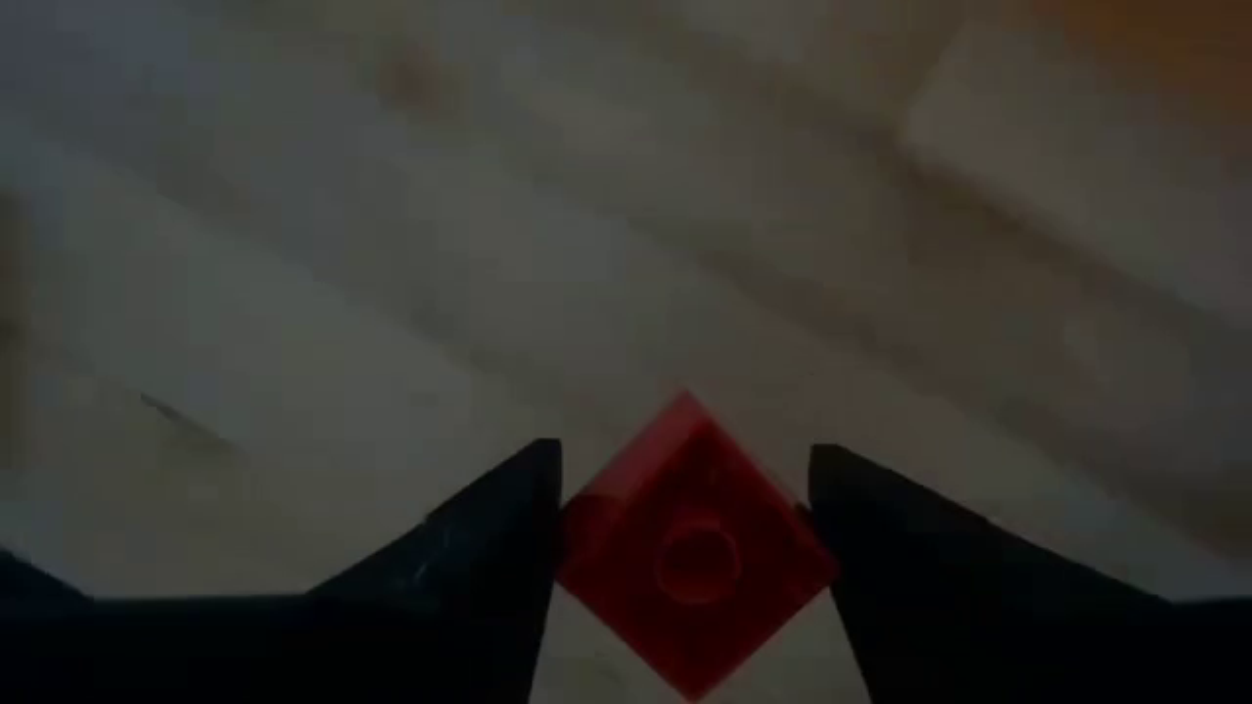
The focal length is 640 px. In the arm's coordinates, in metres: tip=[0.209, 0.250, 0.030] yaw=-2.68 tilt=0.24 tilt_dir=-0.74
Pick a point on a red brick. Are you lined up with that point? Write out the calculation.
Red brick: at (689, 544)
Where the gripper would land: (692, 463)
Gap right in the picture ≈ -0.001 m
Gap up in the picture ≈ -0.004 m
Picture right, in the arm's axes = (cos(yaw), sin(yaw)) = (cos(-2.68), sin(-2.68)) = (-0.895, -0.445)
Picture up, in the arm's axes = (-sin(yaw), cos(yaw)) = (0.445, -0.895)
Move = gap right × picture right + gap up × picture up = -0.001 × (-0.895, -0.445) + (-0.004) × (0.445, -0.895) = (-0.001, 0.004) m
New position = tip + move = (0.209, 0.250) + (-0.001, 0.004) = (0.208, 0.254) m
Distance to move = √((-0.001)² + 0.004²) = 0.004 m
Lined up (within 0.02 m)? 0.004 < 0.02, so yes
